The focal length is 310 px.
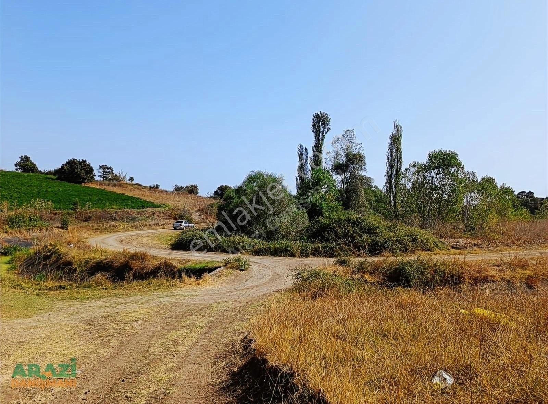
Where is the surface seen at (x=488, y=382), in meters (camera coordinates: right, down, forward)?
(2.61, 2.19, 3.78)

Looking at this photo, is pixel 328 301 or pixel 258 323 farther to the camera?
pixel 328 301

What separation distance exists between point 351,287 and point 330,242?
10145 millimetres

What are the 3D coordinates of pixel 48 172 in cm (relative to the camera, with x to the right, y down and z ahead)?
(-4720, -613, 6506)

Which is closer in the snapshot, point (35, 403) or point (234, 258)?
point (35, 403)

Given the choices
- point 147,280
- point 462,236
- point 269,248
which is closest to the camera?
point 147,280

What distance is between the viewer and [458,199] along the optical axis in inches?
1022

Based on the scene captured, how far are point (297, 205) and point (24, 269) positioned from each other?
18375 mm

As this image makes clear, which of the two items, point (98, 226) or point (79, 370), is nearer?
point (79, 370)

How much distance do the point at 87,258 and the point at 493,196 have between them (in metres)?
32.3

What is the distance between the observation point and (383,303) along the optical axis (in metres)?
8.03

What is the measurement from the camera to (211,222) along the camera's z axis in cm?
4119

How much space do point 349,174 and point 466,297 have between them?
2365cm

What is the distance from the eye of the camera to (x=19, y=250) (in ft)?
70.7

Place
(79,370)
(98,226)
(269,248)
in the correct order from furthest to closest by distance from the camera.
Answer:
(98,226), (269,248), (79,370)

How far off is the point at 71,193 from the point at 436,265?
51.7 m

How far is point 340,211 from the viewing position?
25.7 meters

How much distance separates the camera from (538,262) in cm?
1412

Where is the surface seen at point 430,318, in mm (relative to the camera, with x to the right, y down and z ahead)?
(3197, 2390, 6371)

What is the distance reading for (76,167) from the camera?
2271 inches

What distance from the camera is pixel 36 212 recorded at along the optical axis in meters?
34.3

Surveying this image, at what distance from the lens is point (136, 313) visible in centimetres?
916

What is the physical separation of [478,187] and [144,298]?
2833 centimetres
